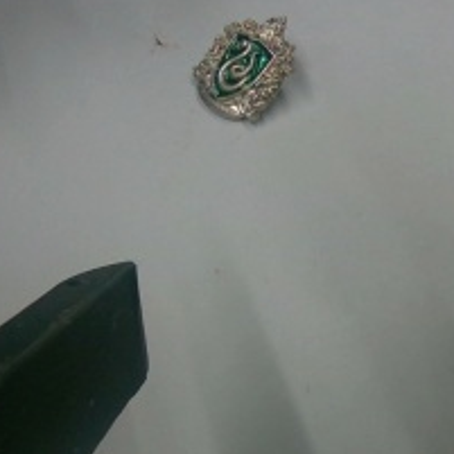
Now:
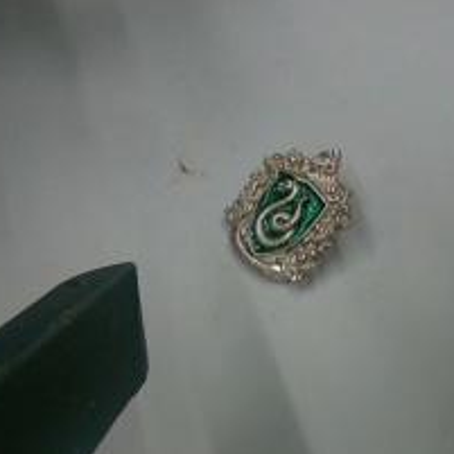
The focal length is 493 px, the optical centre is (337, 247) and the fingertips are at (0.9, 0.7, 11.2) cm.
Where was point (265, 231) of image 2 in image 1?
[225, 79]
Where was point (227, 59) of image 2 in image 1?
out of view
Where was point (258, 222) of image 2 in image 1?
[220, 73]
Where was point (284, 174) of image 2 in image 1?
[241, 36]
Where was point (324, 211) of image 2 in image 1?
[271, 61]
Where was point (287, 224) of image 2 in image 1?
[243, 73]
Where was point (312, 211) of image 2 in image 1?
[263, 61]
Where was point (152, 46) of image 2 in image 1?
out of view
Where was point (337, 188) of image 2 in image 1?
[282, 44]
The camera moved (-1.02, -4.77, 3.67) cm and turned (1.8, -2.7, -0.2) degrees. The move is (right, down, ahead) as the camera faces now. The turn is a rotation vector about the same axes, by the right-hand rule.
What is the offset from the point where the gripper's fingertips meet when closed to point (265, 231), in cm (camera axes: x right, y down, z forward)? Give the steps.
In image 1: (225, 79)
Lens distortion: small
With the camera's turn undone = (225, 79) rotated by (-1.8, 2.7, 0.2) degrees = (251, 97)
Shift in y = 97 − 231 = -134 px
Pixels from centre = 97 − 247 = -150 px
Depth = (focal length × move down − pixels from centre × move ahead) / shift = (493 × (-4.77) − (-150) × 3.67) / (-134) = (-2351.61 − (-550.5)) / (-134) = -1801.11 / (-134) = 13.4 cm
Right of the camera = (x − centre x) × depth / focal length = (265 − 337) × 13.4 / 493 = -2.0 cm
Down from the camera = (y − centre y) × depth / focal length = (231 − 247) × 13.4 / 493 = -0.4 cm
Offset = (right, down, depth) − fingertips = (-2.0, -0.4, 13.4) − (0.9, 0.7, 11.2) = (-2.9, -1.1, 2.2) cm
Between the fingers? no
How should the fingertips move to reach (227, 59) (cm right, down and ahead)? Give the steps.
In image 1: out of view, so can't triangulate
Estimated depth ≈ 18.0 cm
Right of the camera = (x − centre x) × depth / focal length = (227 − 337) × 18.0 / 493 = -4.0 cm
Down from the camera = (y − centre y) × depth / focal length = (59 − 247) × 18.0 / 493 = -6.9 cm
Offset = (right, down, depth) − fingertips = (-4.0, -6.9, 18.0) − (0.9, 0.7, 11.2) = (-4.9, -7.6, 6.8) cm
Between the fingers? no
